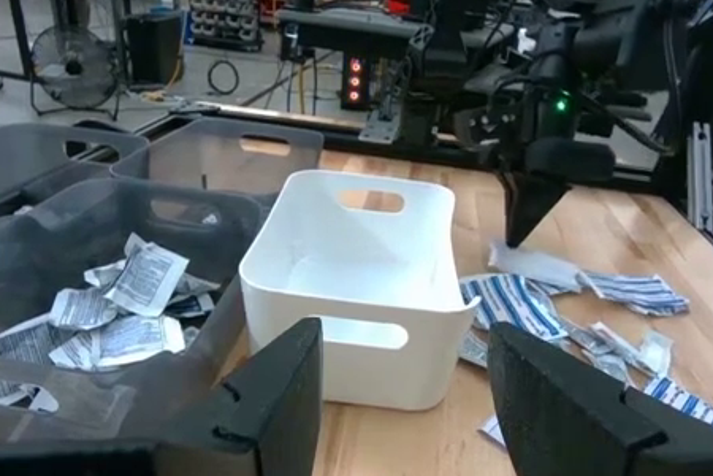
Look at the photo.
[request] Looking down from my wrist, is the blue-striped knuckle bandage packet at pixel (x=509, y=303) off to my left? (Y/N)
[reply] N
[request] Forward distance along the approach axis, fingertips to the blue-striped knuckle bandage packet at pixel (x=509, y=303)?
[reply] Close to 27.7 cm.
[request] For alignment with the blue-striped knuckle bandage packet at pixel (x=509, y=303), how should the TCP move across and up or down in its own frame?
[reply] It's 10.6 cm to the right and 12.4 cm down in the gripper's frame.
